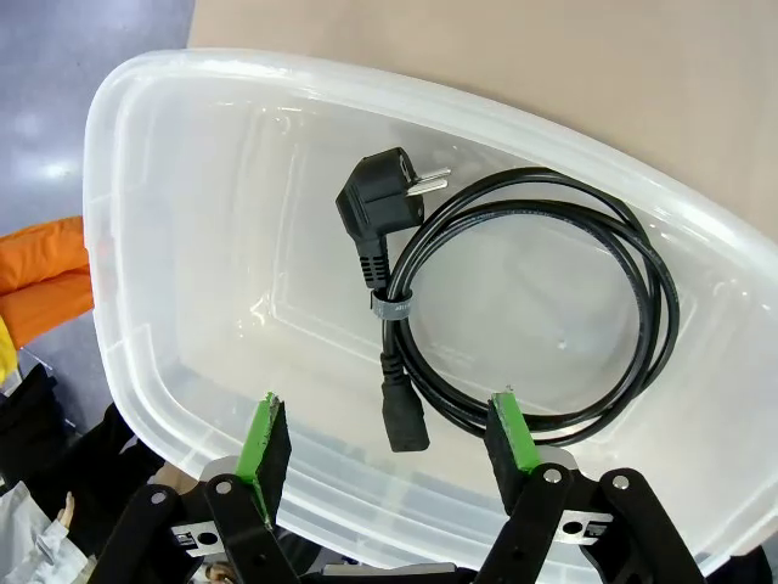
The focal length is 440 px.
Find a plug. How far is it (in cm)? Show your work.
Location: (379, 203)
Edges: (343, 189), (407, 228)
Apparent size = √((407 - 343)² + (228 - 189)²) = 75 px
Actual size ≈ 3.4 cm
Depth = focal length × actual size / apparent size = 440 × 3.4 / 75 = 19.9 cm
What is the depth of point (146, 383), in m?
0.220
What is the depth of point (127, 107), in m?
0.134
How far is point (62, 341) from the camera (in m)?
2.046
